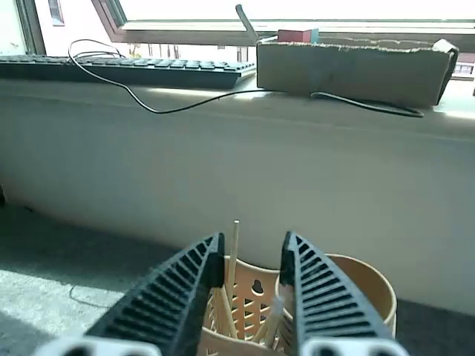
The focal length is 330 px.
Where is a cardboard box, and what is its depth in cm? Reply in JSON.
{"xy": [404, 73], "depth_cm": 29.5}
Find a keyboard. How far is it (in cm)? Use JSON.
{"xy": [172, 73], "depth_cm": 39.0}
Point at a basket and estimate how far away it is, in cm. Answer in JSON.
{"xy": [254, 282], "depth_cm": 29.7}
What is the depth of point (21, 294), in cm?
46.3
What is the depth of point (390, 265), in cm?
42.7
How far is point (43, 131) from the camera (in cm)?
53.6
